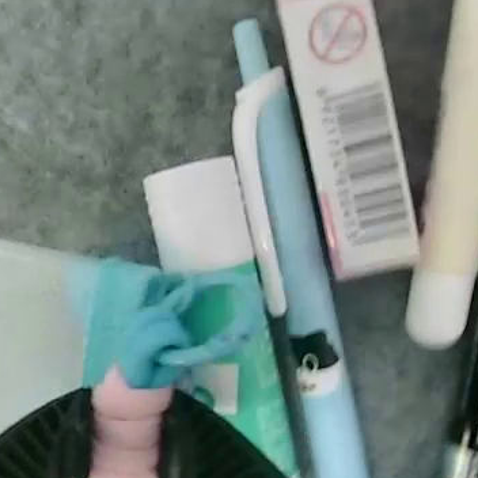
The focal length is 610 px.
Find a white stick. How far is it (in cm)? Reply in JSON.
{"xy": [474, 150], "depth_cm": 12.3}
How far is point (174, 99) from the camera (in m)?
0.15
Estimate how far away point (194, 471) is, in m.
0.10
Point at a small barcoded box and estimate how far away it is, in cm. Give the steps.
Pixel: (359, 121)
Endpoints: (305, 134), (395, 116)
Span in the image = sqrt((395 - 305)^2 + (134 - 116)^2) = 92 px
Actual span ≈ 1.8 cm
Distance = focal length * actual span / span in the image = 610 * 1.8 / 92 = 11.9 cm
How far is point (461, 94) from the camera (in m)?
0.12
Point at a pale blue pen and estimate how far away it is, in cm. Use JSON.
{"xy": [304, 338], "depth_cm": 13.7}
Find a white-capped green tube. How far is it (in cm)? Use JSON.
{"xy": [224, 326], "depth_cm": 13.4}
